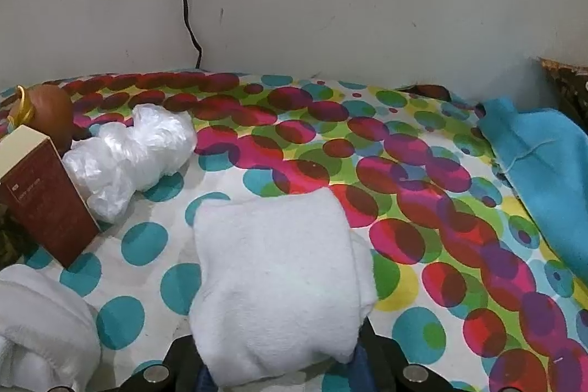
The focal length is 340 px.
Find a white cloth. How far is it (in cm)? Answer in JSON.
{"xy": [284, 298], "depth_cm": 8.7}
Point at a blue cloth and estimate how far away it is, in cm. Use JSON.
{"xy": [553, 166], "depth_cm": 15.5}
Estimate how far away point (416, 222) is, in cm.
16.1
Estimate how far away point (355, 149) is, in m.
0.20
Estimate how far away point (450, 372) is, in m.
0.11
